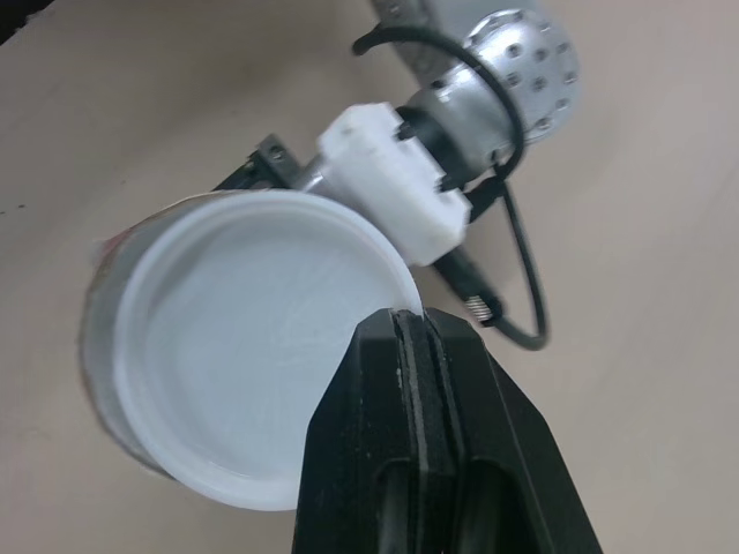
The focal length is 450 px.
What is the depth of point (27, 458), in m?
0.22
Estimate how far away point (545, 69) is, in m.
0.20
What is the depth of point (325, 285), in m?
0.11
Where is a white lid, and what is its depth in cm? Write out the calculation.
Location: (245, 302)
Opposite edges: (164, 468), (334, 203)
Span in pixels = √((334 - 164)² + (468 - 203)²) = 315 px
Actual span ≈ 6.7 cm
Distance from the camera = focal length × actual span / span in pixels = 450 × 6.7 / 315 = 9.6 cm
